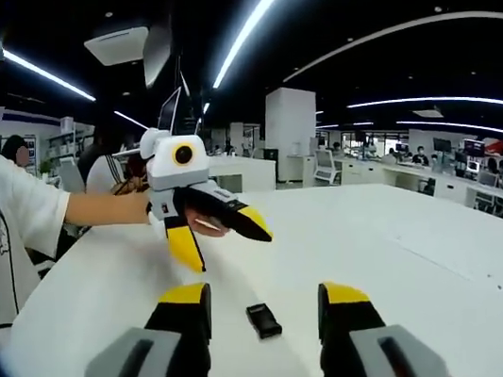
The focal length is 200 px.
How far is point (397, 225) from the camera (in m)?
0.37
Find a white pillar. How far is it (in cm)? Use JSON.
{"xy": [290, 106], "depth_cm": 490.5}
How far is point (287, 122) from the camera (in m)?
4.96
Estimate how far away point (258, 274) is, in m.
0.23
